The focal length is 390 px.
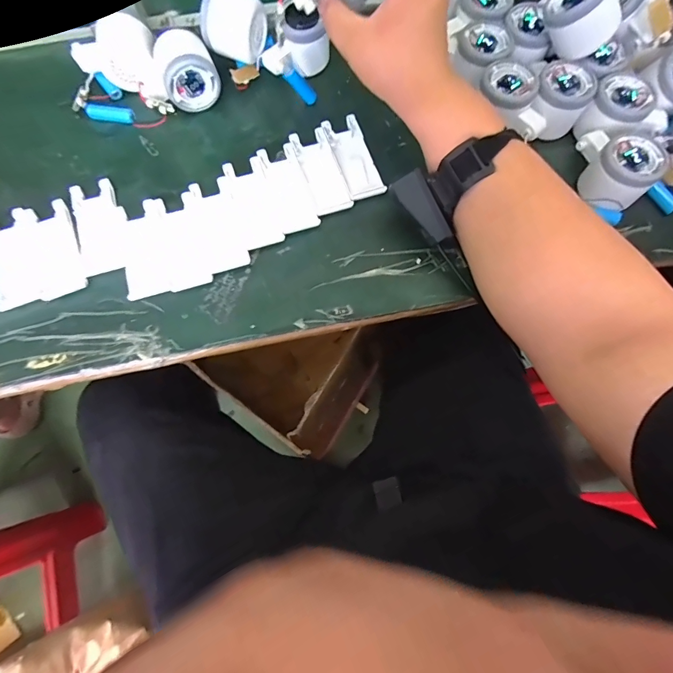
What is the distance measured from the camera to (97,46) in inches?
16.16

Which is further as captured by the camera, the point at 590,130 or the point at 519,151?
the point at 590,130

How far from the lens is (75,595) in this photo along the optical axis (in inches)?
31.36

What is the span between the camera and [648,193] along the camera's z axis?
406 millimetres

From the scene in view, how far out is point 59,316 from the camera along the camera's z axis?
36.2 centimetres

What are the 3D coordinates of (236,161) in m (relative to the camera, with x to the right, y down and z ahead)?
(-0.107, -0.187, 0.413)

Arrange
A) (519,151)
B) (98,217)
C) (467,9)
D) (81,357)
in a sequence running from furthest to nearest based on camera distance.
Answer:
(467,9), (98,217), (81,357), (519,151)

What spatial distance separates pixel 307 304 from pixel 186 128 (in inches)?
10.12

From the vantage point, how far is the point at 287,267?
15.12 inches

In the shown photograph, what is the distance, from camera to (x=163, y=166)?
1.357ft

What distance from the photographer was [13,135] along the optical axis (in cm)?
42.5

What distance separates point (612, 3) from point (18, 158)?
2.072ft

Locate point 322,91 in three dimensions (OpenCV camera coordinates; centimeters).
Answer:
(-1.7, -28.8, 45.3)

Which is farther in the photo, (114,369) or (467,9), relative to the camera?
(467,9)

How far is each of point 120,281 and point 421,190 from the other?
0.967ft

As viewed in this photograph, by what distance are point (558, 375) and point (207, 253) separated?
0.340 metres

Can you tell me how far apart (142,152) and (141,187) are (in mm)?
53

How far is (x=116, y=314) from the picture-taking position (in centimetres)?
36.2

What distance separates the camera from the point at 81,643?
1.693 feet

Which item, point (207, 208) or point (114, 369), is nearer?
point (114, 369)

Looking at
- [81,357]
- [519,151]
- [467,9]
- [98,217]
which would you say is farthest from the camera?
[467,9]

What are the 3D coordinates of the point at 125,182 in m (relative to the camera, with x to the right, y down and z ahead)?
(-0.222, -0.163, 0.406)
